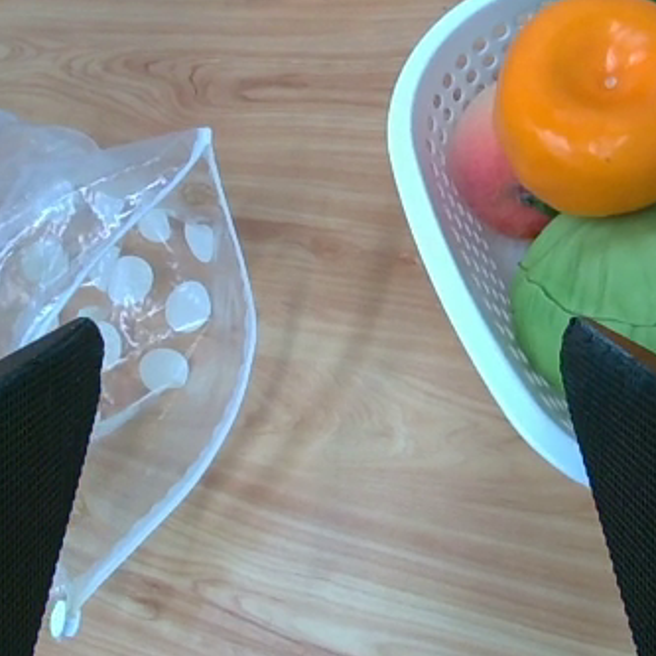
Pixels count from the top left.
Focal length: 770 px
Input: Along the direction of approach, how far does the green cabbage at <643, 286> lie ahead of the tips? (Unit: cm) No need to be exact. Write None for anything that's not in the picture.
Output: 8
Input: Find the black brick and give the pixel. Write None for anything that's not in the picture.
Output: None
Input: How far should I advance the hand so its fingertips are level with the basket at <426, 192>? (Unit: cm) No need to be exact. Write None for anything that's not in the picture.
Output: 14
